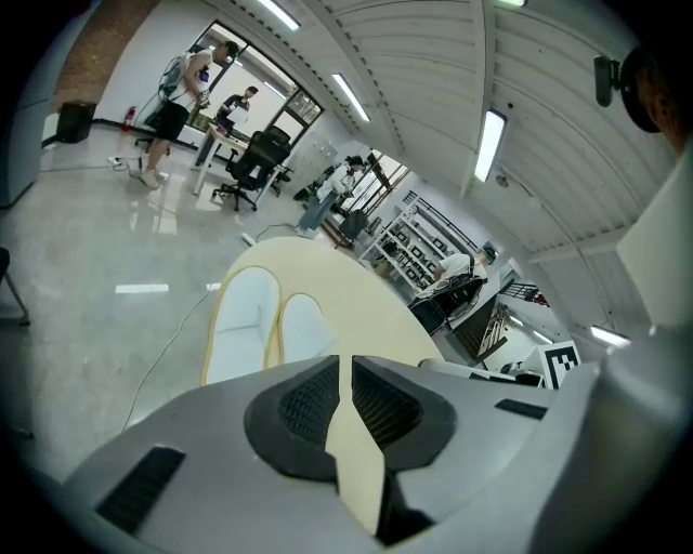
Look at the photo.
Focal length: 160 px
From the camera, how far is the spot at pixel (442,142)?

7.3 feet.

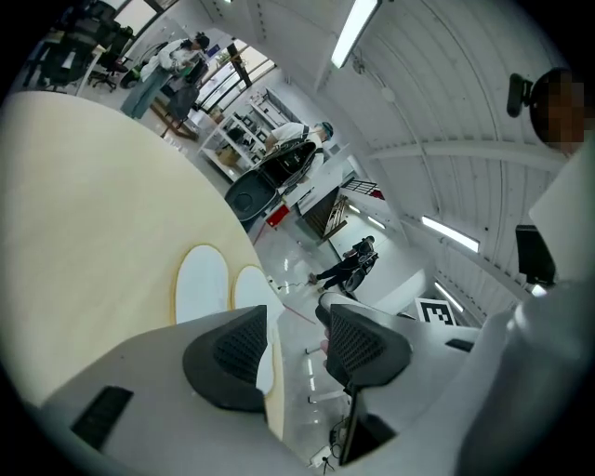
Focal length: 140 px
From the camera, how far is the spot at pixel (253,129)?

7.7 feet.

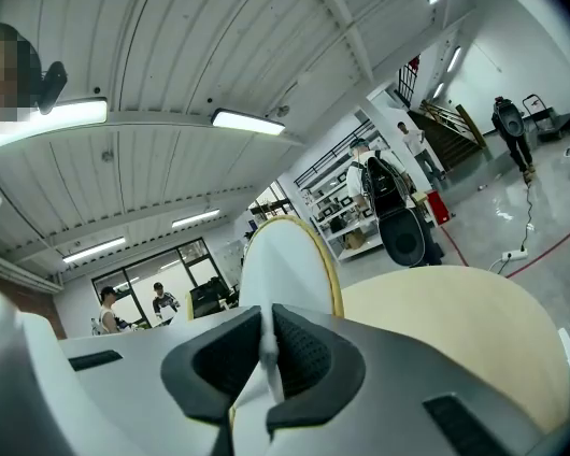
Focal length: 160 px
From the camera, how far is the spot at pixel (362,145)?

4.8 feet.

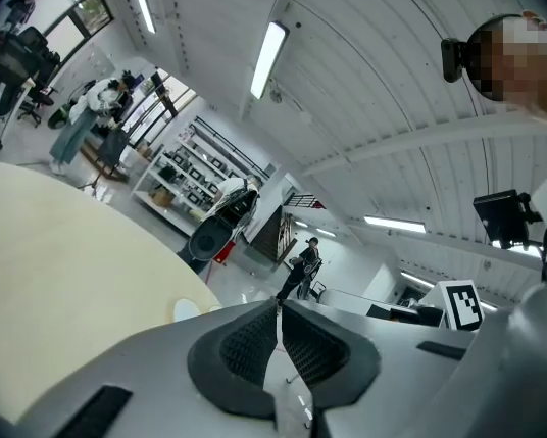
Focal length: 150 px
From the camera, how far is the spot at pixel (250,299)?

8.1 feet.

